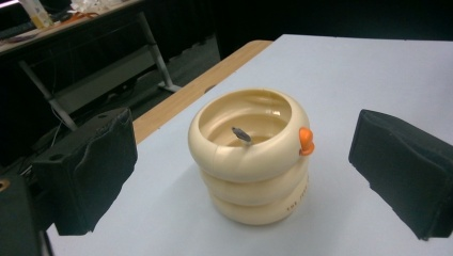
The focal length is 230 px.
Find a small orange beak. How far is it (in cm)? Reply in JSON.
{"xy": [306, 141], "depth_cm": 17.0}
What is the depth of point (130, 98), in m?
1.986
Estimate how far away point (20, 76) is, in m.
1.220
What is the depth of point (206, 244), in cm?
21.8
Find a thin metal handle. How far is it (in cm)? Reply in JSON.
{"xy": [241, 133], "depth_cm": 15.1}
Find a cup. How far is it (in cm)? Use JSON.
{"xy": [251, 176], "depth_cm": 16.9}
